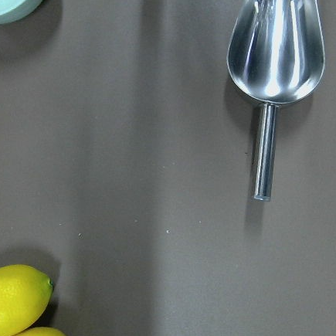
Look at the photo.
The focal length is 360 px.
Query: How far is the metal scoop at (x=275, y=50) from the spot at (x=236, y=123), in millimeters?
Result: 85 millimetres
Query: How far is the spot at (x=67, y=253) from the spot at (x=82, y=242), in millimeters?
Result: 21 millimetres
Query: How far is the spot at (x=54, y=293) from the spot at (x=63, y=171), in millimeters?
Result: 134 millimetres
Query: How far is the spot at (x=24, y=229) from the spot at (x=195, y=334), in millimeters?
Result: 219 millimetres
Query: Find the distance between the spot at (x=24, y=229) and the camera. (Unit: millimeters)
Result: 402 millimetres
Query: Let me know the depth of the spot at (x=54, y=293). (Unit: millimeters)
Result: 396 millimetres
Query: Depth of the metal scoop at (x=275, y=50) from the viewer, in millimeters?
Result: 363 millimetres
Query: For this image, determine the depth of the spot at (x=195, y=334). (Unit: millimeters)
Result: 382 millimetres
